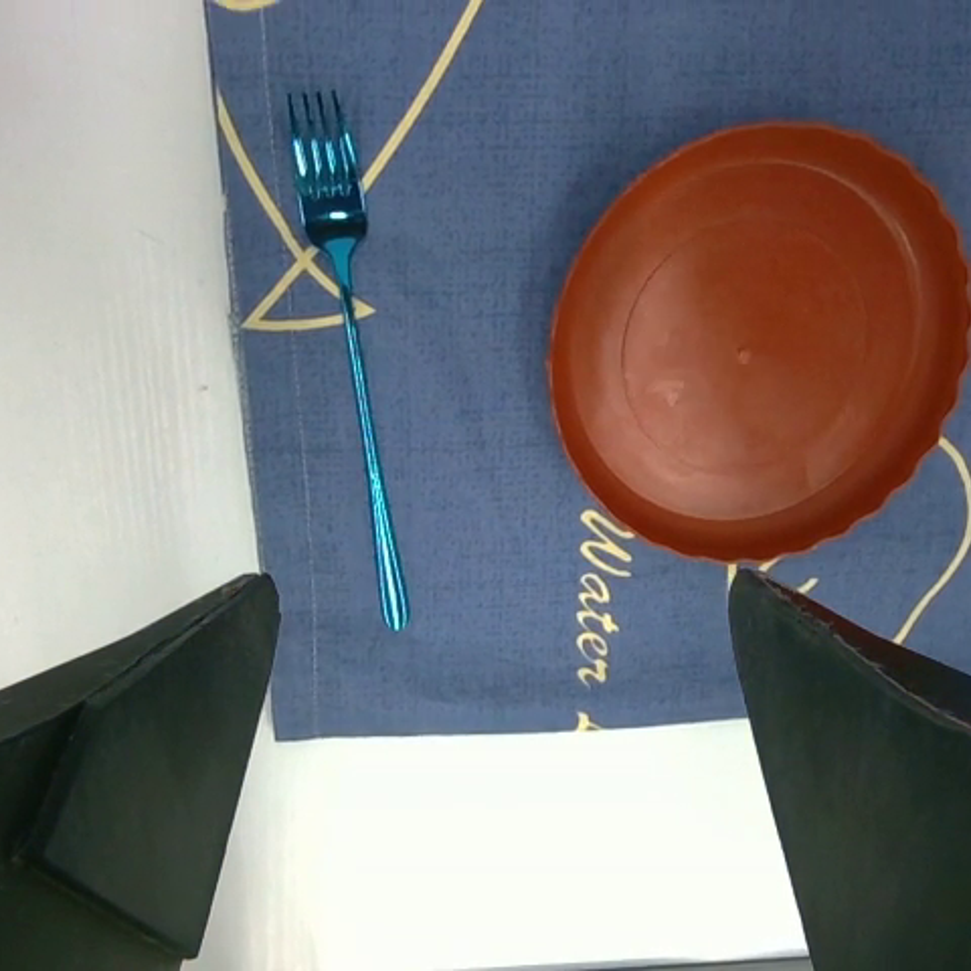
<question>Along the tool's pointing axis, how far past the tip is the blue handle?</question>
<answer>About 0.102 meters along the axis.</answer>
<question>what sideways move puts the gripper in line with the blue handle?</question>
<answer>0.046 meters left, approximately.</answer>
